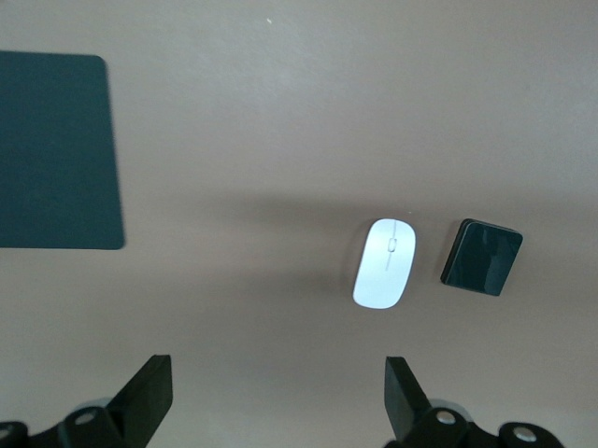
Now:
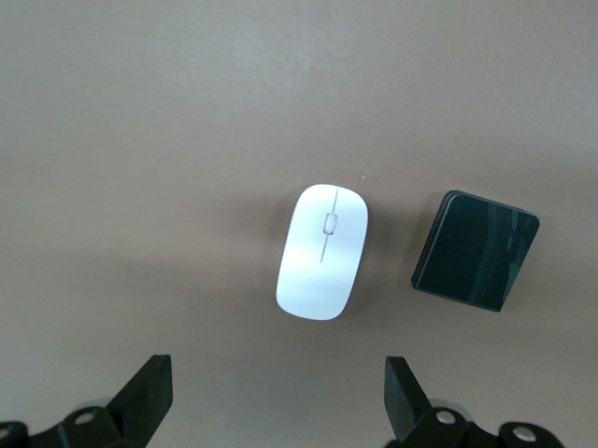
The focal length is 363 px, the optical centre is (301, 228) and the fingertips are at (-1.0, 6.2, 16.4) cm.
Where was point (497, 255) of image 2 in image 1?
[496, 260]
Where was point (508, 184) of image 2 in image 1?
[502, 213]
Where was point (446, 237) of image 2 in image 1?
[465, 250]
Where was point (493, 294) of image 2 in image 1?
[493, 285]
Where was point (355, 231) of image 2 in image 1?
[408, 248]
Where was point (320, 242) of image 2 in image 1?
[385, 257]
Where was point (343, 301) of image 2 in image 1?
[398, 294]
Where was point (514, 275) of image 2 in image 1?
[507, 272]
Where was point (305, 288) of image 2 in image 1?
[373, 288]
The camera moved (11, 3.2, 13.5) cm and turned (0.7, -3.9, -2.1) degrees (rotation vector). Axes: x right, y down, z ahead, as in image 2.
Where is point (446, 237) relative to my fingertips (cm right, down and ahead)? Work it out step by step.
Same point in image 1: (465, 250)
Lens distortion: small
Corrected for the turn = (465, 250) rotated by (-0.7, 3.9, 2.1) degrees = (495, 262)
Shift in x = 495 − 446 = 49 px
Pixels from centre = 495 − 301 = 194 px
Depth = (focal length × move right − pixels from centre × move ahead) ÷ shift = (363 × 11 − 194 × 13.5) ÷ 49 = (3993 − 2619) ÷ 49 = 1374 ÷ 49 = 28.0 cm
Right of the camera = (x − centre x) × depth ÷ focal length = (446 − 301) × 28.0 ÷ 363 = 11.2 cm
Down from the camera = (y − centre y) × depth ÷ focal length = (237 − 228) × 28.0 ÷ 363 = 0.7 cm
From the fingertips = (right, down, depth) − fingertips = (11.2, 0.7, 28.0) − (-1.0, 6.2, 16.4) = (12.2, -5.5, 11.6) cm
Between the fingers? no
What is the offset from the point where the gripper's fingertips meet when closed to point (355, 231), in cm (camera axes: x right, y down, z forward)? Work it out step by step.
Same point in image 1: (408, 248)
Lens distortion: small
Corrected for the turn = (408, 248) rotated by (-0.7, 3.9, 2.1) degrees = (435, 257)
Shift in x = 435 − 355 = 80 px
Pixels from centre = 435 − 301 = 134 px
Depth = (focal length × move right − pixels from centre × move ahead) ÷ shift = (363 × 11 − 134 × 13.5) ÷ 80 = (3993 − 1809) ÷ 80 = 2184 ÷ 80 = 27.3 cm
Right of the camera = (x − centre x) × depth ÷ focal length = (355 − 301) × 27.3 ÷ 363 = 4.1 cm
Down from the camera = (y − centre y) × depth ÷ focal length = (231 − 228) × 27.3 ÷ 363 = 0.2 cm
From the fingertips = (right, down, depth) − fingertips = (4.1, 0.2, 27.3) − (-1.0, 6.2, 16.4) = (5.1, -6.0, 10.9) cm
Between the fingers? no
